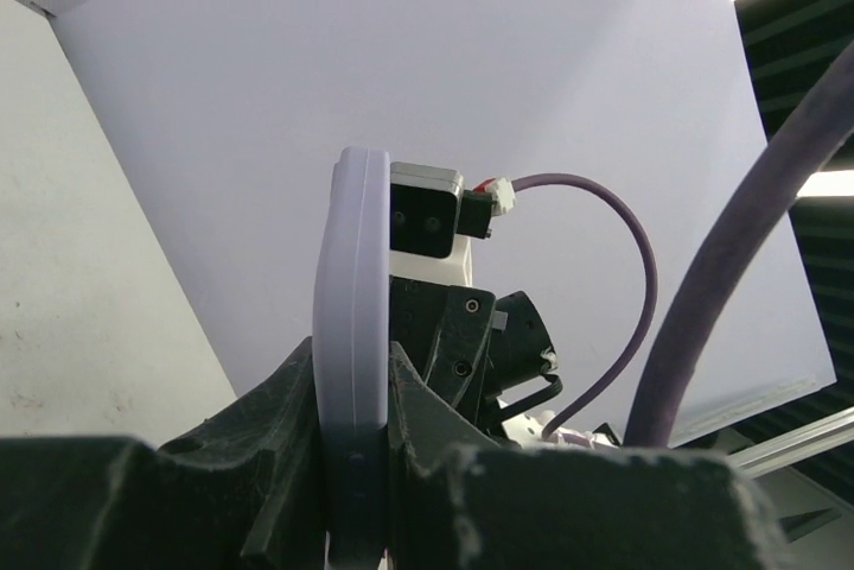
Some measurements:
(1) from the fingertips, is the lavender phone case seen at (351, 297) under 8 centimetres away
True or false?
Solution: true
